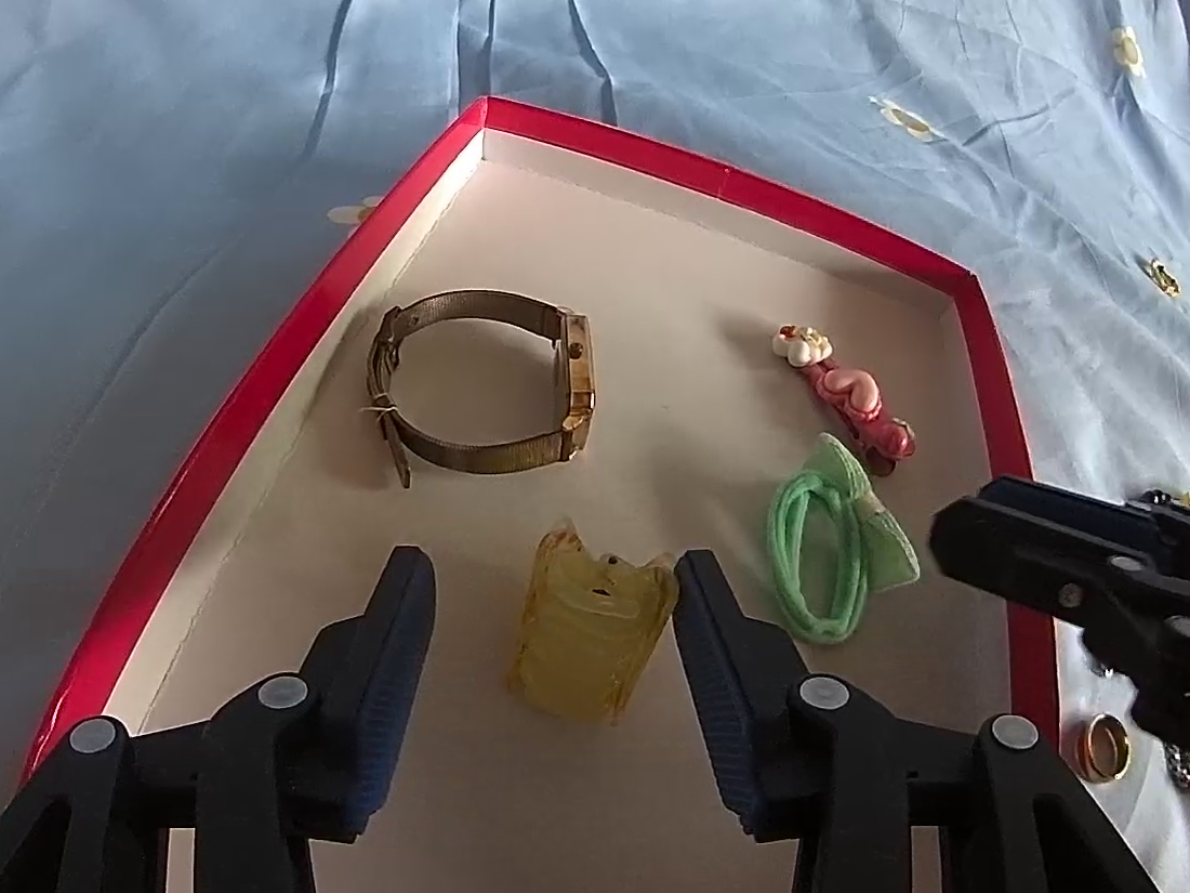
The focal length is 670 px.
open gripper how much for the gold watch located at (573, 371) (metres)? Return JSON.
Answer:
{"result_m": 0.056}
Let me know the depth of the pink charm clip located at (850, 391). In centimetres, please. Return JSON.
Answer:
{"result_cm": 19.4}
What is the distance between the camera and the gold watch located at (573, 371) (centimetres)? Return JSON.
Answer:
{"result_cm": 16.5}
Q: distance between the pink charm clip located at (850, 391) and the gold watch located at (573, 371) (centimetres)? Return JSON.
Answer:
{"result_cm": 9.2}
